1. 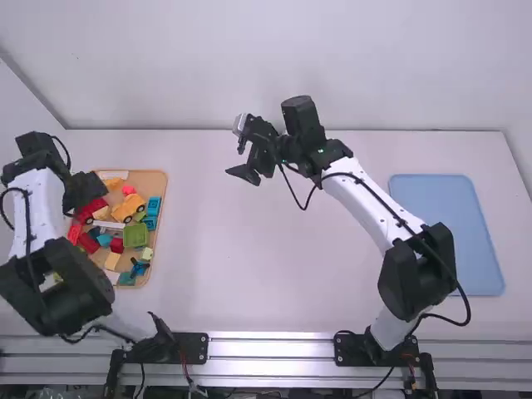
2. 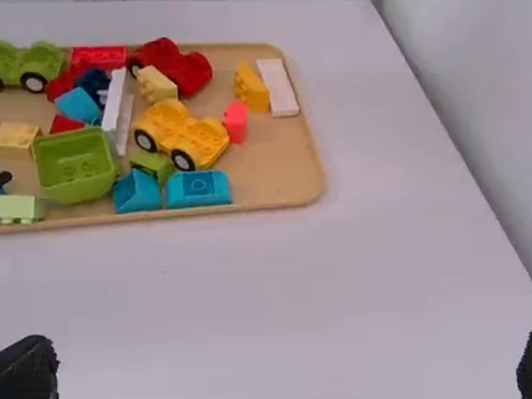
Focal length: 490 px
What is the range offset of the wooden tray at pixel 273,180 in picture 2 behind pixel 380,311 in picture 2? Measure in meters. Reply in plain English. The offset in depth of the wooden tray at pixel 273,180 in picture 2 relative to pixel 380,311 in picture 2 is 0.080 meters.
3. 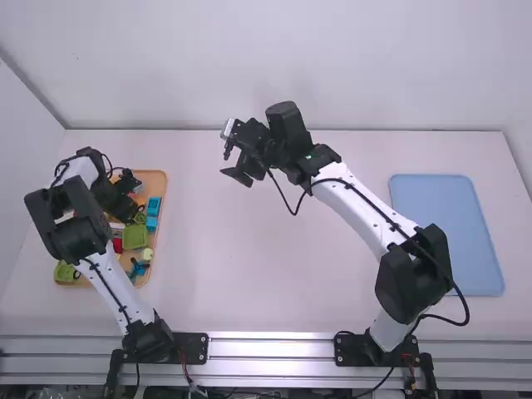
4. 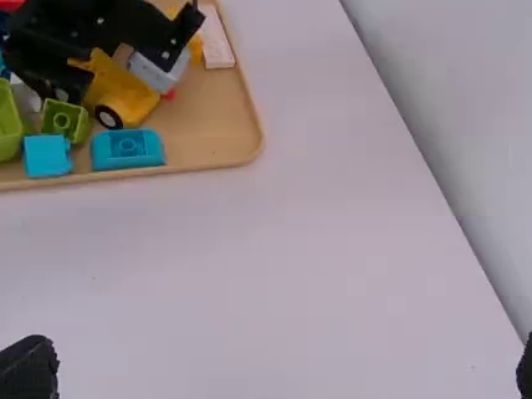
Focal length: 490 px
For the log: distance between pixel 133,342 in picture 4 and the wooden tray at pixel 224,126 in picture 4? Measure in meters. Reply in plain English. The segment joining pixel 133,342 in picture 4 and the wooden tray at pixel 224,126 in picture 4 has a length of 0.228 meters.
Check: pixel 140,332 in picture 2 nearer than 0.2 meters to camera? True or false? false
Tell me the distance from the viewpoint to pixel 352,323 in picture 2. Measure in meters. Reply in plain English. Pixel 352,323 in picture 2 is at a depth of 0.424 meters.
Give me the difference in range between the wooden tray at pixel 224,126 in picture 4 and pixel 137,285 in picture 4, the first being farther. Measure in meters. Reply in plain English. Taking pixel 137,285 in picture 4 as the reference, the wooden tray at pixel 224,126 in picture 4 is farther away by 0.103 meters.
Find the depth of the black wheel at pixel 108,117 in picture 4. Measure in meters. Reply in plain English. The black wheel at pixel 108,117 in picture 4 sits 0.452 meters from the camera.
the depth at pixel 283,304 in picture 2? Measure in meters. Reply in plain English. Along the camera's viewing axis, pixel 283,304 in picture 2 is 0.430 meters out.
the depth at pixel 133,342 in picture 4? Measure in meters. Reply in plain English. Looking through the camera, pixel 133,342 in picture 4 is about 0.370 meters away.
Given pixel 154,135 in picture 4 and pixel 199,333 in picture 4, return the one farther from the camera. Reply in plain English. Between pixel 154,135 in picture 4 and pixel 199,333 in picture 4, the more distant from the lens is pixel 154,135 in picture 4.
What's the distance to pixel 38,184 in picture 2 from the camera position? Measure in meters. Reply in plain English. The range from the camera to pixel 38,184 in picture 2 is 0.480 meters.
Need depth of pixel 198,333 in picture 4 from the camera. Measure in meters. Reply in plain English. The distance from the camera to pixel 198,333 in picture 4 is 0.382 meters.
